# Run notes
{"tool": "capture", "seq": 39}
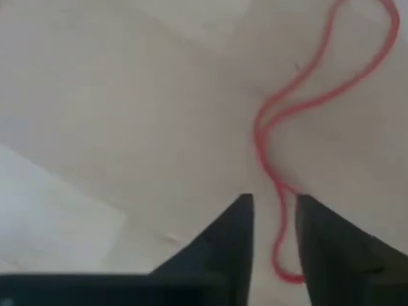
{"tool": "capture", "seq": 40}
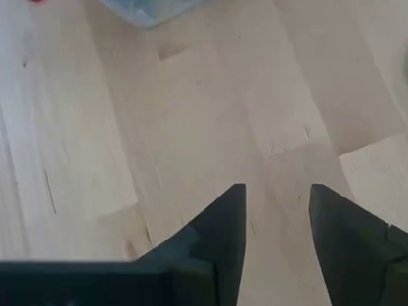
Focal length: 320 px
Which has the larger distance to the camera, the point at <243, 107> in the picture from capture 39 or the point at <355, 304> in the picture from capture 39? Farther: the point at <243, 107> in the picture from capture 39
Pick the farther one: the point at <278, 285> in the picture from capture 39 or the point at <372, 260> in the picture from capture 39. The point at <278, 285> in the picture from capture 39 is more distant.
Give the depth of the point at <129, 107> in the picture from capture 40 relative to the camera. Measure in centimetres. Its depth is about 24.8 centimetres.
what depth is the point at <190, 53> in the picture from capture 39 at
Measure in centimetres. Somewhere near 14.2 centimetres.
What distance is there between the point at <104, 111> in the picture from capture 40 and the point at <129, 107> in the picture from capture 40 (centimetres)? My estimate is 2.1 centimetres.
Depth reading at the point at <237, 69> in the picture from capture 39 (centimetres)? About 13.9 centimetres from the camera.
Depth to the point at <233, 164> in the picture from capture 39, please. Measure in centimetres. The camera is 15.3 centimetres from the point at <233, 164> in the picture from capture 39.
